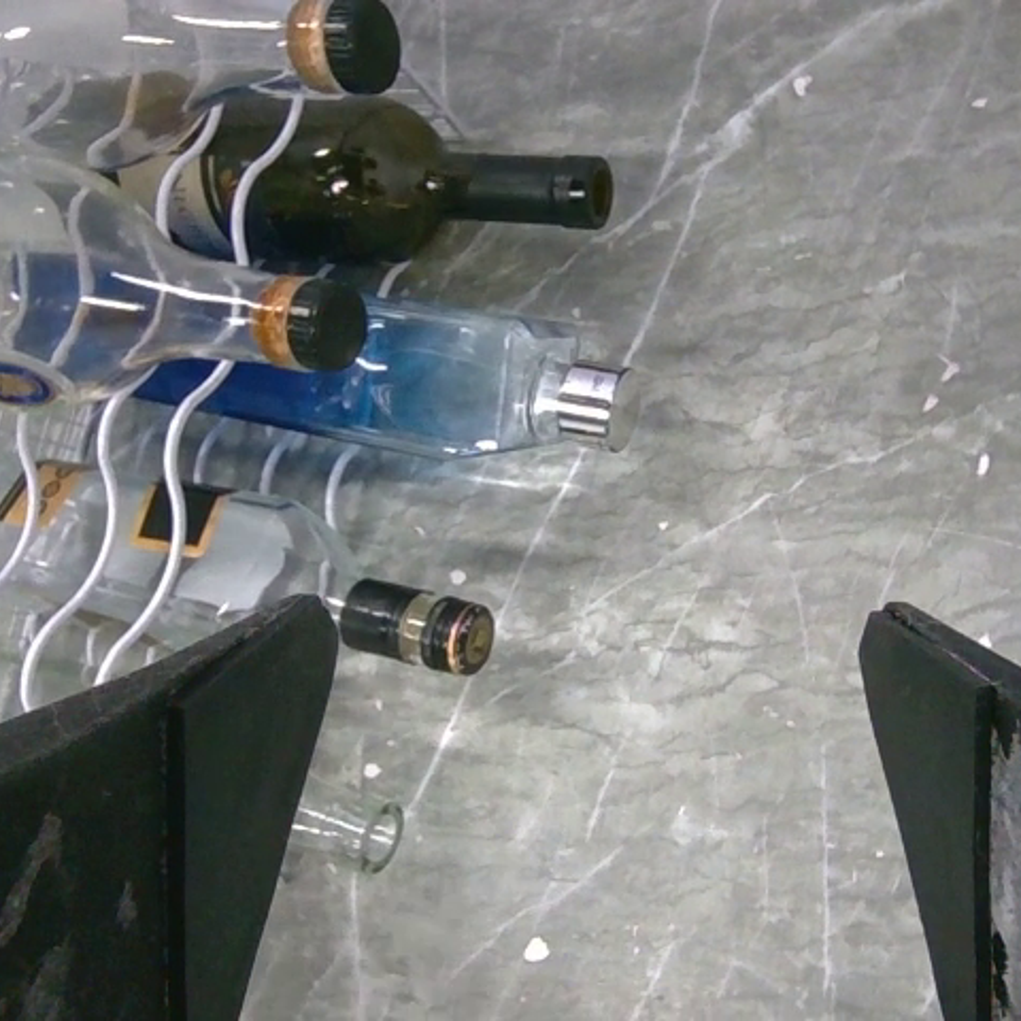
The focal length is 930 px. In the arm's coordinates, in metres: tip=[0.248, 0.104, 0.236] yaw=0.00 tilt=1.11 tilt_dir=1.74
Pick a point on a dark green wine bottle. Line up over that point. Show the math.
Dark green wine bottle: pixel (366, 181)
Going straight down, the gripper lands at: (800, 672)
Offset right in the image ~ -0.169 m
Offset up in the image ~ 0.205 m
Image right, in the arm's axes = (cos(yaw), sin(yaw)) = (cos(0.00), sin(0.00)) = (1.000, 0.000)
Image up, in the arm's axes = (-sin(yaw), cos(yaw)) = (0.000, 1.000)
Move = offset right * image right + offset up * image up = -0.169 * (1.000, 0.000) + 0.205 * (0.000, 1.000) = (-0.169, 0.205) m
Target = tip + move = (0.248, 0.104) + (-0.169, 0.205) = (0.079, 0.309) m
Distance to move = sqrt((-0.169)**2 + 0.205**2) = 0.266 m
Lined up before the move (within 0.02 m)? 0.266 >= 0.02, so no
